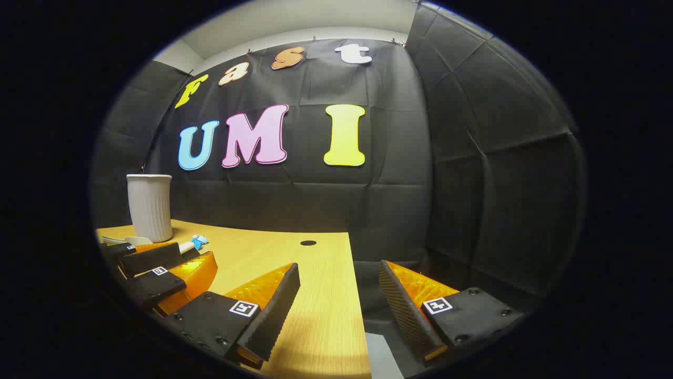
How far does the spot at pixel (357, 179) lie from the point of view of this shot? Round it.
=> around 67 centimeters
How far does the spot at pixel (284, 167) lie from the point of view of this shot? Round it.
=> around 66 centimeters
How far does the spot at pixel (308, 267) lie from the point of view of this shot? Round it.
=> around 37 centimeters
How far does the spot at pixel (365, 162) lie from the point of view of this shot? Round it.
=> around 67 centimeters
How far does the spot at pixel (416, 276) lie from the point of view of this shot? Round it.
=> around 11 centimeters
